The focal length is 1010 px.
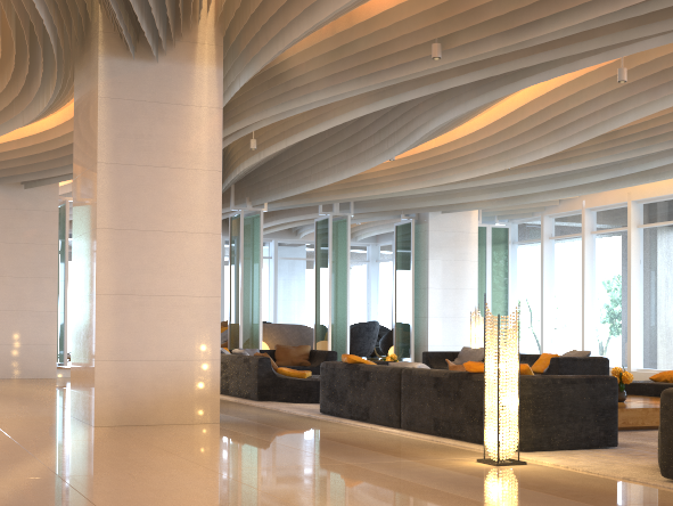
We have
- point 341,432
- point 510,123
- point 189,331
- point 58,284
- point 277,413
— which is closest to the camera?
point 341,432

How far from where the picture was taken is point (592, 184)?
1869 centimetres

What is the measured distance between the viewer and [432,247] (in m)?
22.1

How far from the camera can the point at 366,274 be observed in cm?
3003

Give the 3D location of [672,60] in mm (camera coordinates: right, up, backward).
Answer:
(3538, 2016, -11030)

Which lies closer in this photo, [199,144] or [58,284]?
[199,144]

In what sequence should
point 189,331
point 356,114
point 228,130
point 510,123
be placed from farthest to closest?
point 510,123 → point 228,130 → point 356,114 → point 189,331

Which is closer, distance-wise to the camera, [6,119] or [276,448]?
[276,448]

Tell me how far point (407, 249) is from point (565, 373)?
28.7 ft

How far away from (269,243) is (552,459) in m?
21.9

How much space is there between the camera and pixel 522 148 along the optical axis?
15.4m

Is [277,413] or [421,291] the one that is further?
[421,291]

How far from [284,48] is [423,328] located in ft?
43.3

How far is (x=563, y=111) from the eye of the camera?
1328cm

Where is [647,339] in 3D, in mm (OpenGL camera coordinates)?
(5966, -1667, -19739)

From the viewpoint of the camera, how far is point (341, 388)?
10476 mm

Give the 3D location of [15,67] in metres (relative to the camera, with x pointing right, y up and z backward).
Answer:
(-3.83, 2.20, -11.97)

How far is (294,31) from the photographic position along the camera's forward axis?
9.05 meters

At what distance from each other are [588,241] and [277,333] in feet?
24.0

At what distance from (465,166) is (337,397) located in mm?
7397

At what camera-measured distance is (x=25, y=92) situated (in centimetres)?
1210

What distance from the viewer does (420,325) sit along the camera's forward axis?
22.3 metres

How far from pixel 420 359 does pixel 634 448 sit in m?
14.2
